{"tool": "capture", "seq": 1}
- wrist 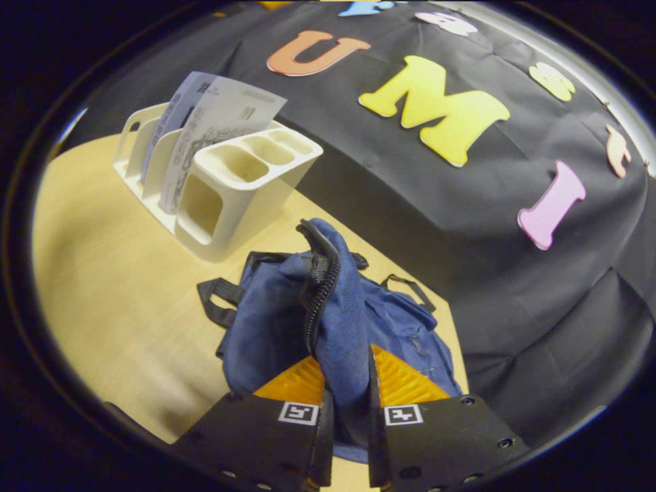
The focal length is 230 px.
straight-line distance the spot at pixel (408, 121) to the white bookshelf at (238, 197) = 54.9 cm
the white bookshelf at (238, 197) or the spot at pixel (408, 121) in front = the white bookshelf at (238, 197)
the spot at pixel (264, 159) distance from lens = 35.1 cm
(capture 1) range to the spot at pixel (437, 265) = 64.6 cm
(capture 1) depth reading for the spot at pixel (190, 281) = 26.1 cm
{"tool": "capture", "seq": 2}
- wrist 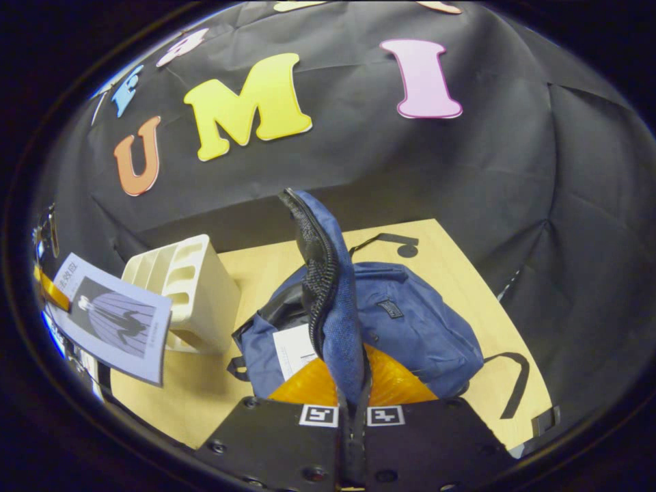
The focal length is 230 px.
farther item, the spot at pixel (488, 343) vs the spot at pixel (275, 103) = the spot at pixel (275, 103)
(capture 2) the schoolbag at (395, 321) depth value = 35.8 cm
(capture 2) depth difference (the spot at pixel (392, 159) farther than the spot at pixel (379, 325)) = 20.3 cm
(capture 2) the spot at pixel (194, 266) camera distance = 41.0 cm
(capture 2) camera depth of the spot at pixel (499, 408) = 18.6 cm
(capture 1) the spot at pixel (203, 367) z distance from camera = 17.8 cm
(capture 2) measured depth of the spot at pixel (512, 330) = 30.7 cm
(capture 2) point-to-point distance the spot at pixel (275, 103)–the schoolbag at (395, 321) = 65.2 cm
